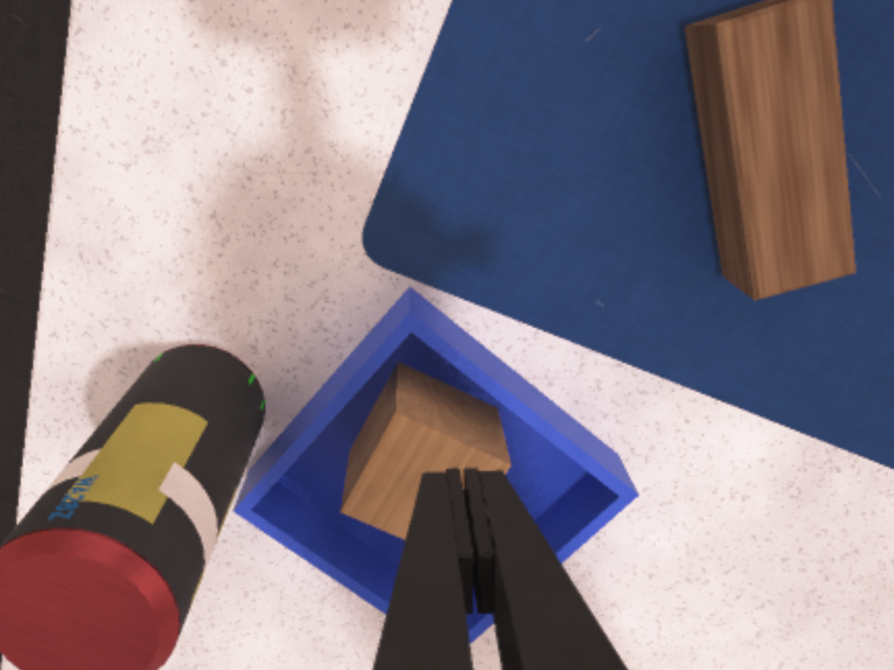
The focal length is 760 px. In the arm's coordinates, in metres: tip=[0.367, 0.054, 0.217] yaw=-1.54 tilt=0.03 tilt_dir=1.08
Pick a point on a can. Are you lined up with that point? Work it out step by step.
Can: at (125, 527)
Where the gripper would land: (435, 253)
Offset right in the image: about -0.083 m
Offset up in the image: about -0.039 m
Image right, in the arm's axes = (cos(yaw), sin(yaw)) = (cos(-1.54), sin(-1.54)) = (0.031, -1.000)
Image up, in the arm's axes = (-sin(yaw), cos(yaw)) = (1.000, 0.031)
Move = offset right * image right + offset up * image up = -0.083 * (0.031, -1.000) + (-0.039) * (1.000, 0.031) = (-0.042, 0.082) m
Goal = tip + move = (0.367, 0.054) + (-0.042, 0.082) = (0.325, 0.136) m
Distance to move = sqrt((-0.042)^2 + 0.082^2) = 0.092 m
Lined up (within 0.02 m)? 0.092 >= 0.02, so no
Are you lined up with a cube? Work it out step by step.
Cube: at (413, 444)
Where the gripper would land: (435, 253)
Offset right in the image: about -0.010 m
Offset up in the image: about -0.058 m
Image right, in the arm's axes = (cos(yaw), sin(yaw)) = (cos(-1.54), sin(-1.54)) = (0.031, -1.000)
Image up, in the arm's axes = (-sin(yaw), cos(yaw)) = (1.000, 0.031)
Move = offset right * image right + offset up * image up = -0.010 * (0.031, -1.000) + (-0.058) * (1.000, 0.031) = (-0.058, 0.008) m
Goal = tip + move = (0.367, 0.054) + (-0.058, 0.008) = (0.309, 0.062) m
Distance to move = sqrt((-0.058)^2 + 0.008^2) = 0.059 m
Lined up (within 0.02 m)? 0.059 >= 0.02, so no
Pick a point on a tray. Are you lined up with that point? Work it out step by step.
Tray: at (322, 467)
Where the gripper would land: (435, 253)
Offset right in the image: about -0.050 m
Offset up in the image: about -0.094 m
Image right, in the arm's axes = (cos(yaw), sin(yaw)) = (cos(-1.54), sin(-1.54)) = (0.031, -1.000)
Image up, in the arm's axes = (-sin(yaw), cos(yaw)) = (1.000, 0.031)
Move = offset right * image right + offset up * image up = -0.050 * (0.031, -1.000) + (-0.094) * (1.000, 0.031) = (-0.096, 0.047) m
Goal = tip + move = (0.367, 0.054) + (-0.096, 0.047) = (0.271, 0.101) m
Distance to move = sqrt((-0.096)^2 + 0.047^2) = 0.107 m
Lined up (within 0.02 m)? 0.107 >= 0.02, so no
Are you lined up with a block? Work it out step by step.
Block: at (774, 142)
Where the gripper would land: (435, 253)
Offset right in the image: about 0.106 m
Offset up in the image: about 0.042 m
Image right, in the arm's axes = (cos(yaw), sin(yaw)) = (cos(-1.54), sin(-1.54)) = (0.031, -1.000)
Image up, in the arm's axes = (-sin(yaw), cos(yaw)) = (1.000, 0.031)
Move = offset right * image right + offset up * image up = 0.106 * (0.031, -1.000) + 0.042 * (1.000, 0.031) = (0.045, -0.105) m
Goal = tip + move = (0.367, 0.054) + (0.045, -0.105) = (0.412, -0.051) m
Distance to move = sqrt(0.045^2 + (-0.105)^2) = 0.114 m
Lined up (within 0.02 m)? 0.114 >= 0.02, so no
